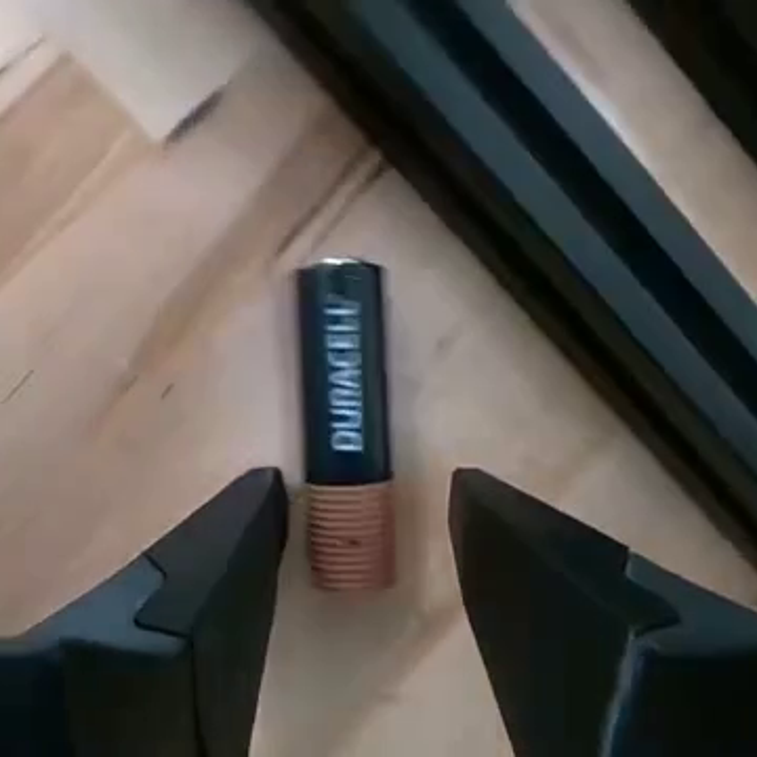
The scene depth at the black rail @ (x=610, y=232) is 0.101 metres.
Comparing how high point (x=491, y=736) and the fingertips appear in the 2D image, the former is lower.
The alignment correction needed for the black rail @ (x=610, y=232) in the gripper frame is 0.035 metres right and 0.041 metres up.
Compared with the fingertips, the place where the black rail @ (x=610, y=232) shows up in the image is higher.
